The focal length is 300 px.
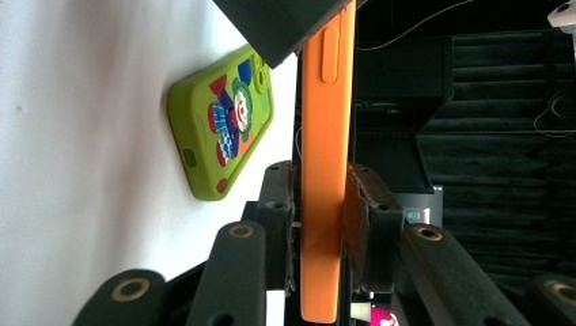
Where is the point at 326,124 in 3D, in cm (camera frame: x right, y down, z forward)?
(1.0, -1.0, 7.5)

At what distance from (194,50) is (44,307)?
5.59 inches

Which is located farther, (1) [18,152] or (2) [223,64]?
(2) [223,64]

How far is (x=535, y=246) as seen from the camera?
1.95 meters

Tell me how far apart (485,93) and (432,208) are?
0.98m

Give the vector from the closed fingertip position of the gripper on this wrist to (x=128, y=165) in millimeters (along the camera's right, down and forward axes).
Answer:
(-78, -6, 14)

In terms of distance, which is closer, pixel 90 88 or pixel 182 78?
pixel 90 88

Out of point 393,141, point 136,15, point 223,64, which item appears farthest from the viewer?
point 393,141

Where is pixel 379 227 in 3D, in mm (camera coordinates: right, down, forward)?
(22, 15, 70)

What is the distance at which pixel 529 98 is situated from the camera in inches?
77.37

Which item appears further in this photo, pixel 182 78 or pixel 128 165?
pixel 182 78

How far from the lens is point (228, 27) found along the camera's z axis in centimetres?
22.1

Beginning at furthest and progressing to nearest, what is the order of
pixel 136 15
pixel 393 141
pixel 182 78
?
pixel 393 141
pixel 182 78
pixel 136 15

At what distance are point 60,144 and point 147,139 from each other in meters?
0.04

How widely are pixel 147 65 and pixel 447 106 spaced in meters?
2.29

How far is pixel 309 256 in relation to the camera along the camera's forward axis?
85 millimetres

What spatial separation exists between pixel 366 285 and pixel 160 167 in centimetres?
11.5

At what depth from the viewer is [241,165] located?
0.715ft

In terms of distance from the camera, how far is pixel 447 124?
2059mm

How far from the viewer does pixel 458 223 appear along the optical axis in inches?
80.21

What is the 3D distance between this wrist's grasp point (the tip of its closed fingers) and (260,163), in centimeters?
19.4

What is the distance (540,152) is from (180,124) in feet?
8.17

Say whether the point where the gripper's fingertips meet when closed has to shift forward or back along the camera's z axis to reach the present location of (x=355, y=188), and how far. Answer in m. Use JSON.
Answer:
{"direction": "back", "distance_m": 0.030}

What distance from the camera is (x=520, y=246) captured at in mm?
1962

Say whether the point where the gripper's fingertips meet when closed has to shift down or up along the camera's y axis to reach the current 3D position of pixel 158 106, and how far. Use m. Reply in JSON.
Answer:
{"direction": "up", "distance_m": 0.034}

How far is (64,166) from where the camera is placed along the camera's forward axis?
0.324 ft

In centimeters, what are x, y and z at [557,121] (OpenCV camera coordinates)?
(177.6, -27.3, 193.4)
